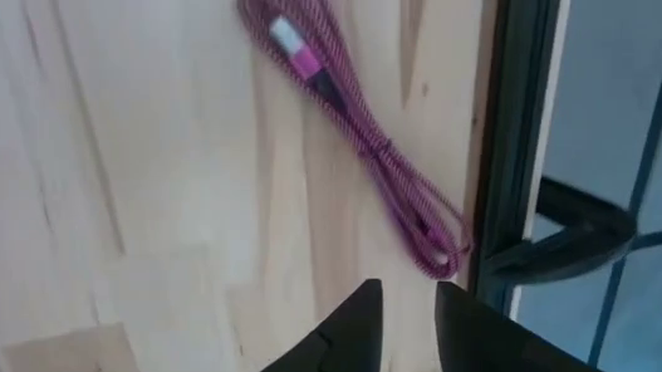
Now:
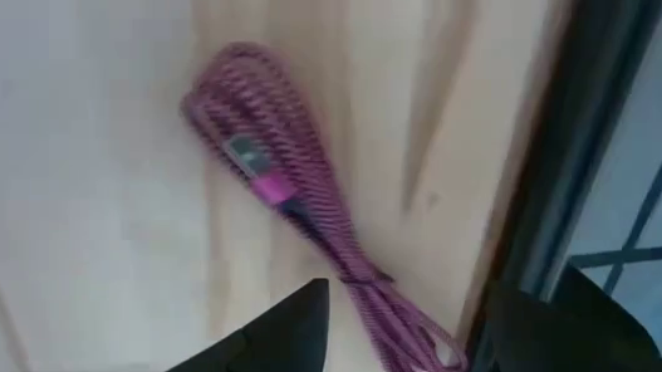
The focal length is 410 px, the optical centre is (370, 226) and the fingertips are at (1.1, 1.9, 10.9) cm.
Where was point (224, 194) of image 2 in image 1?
[266, 91]
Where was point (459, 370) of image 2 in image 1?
[470, 250]
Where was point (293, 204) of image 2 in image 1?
[319, 77]
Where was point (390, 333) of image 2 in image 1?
[405, 211]
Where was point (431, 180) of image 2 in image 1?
[422, 69]
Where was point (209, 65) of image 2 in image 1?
out of view
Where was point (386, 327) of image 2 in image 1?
[402, 203]
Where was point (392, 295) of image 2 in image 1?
[404, 162]
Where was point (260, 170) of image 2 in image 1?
[295, 49]
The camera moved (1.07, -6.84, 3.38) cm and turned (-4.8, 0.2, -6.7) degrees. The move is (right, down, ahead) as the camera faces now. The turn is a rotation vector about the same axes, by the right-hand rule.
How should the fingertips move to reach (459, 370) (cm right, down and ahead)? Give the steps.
Same point in image 1: (470, 250)
Lens distortion: small
With the camera's turn undone = (470, 250) rotated by (4.8, -0.2, 6.7) degrees = (467, 227)
Shift in y = 227 − 370 = -143 px
Pixels from centre = 227 − 226 = 1 px
Depth = (focal length × move down − pixels from centre × move ahead) ÷ shift = (410 × (-6.84) − 1 × 3.38) ÷ (-143) = (-2804.4 − 3.38) ÷ (-143) = -2807.78 ÷ (-143) = 19.6 cm
Right of the camera = (x − centre x) × depth ÷ focal length = (459 − 370) × 19.6 ÷ 410 = 4.3 cm
Down from the camera = (y − centre y) × depth ÷ focal length = (370 − 226) × 19.6 ÷ 410 = 6.9 cm
From the fingertips = (right, down, depth) − fingertips = (4.3, 6.9, 19.6) − (1.1, 1.9, 10.9) = (3.2, 5.0, 8.7) cm
Between the fingers? no
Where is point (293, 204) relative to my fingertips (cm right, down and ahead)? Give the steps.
Same point in image 1: (319, 77)
Lens distortion: small
With the camera's turn undone = (319, 77) rotated by (4.8, -0.2, 6.7) degrees = (336, 32)
Shift in y = 32 − 204 = -172 px
Pixels from centre = 32 − 226 = -194 px
Depth = (focal length × move down − pixels from centre × move ahead) ÷ shift = (410 × (-6.84) − (-194) × 3.38) ÷ (-172) = (-2804.4 − (-655.72)) ÷ (-172) = -2148.68 ÷ (-172) = 12.5 cm
Right of the camera = (x − centre x) × depth ÷ focal length = (293 − 370) × 12.5 ÷ 410 = -2.3 cm
Down from the camera = (y − centre y) × depth ÷ focal length = (204 − 226) × 12.5 ÷ 410 = -0.7 cm
From the fingertips = (right, down, depth) − fingertips = (-2.3, -0.7, 12.5) − (1.1, 1.9, 10.9) = (-3.4, -2.6, 1.6) cm
Between the fingers? no
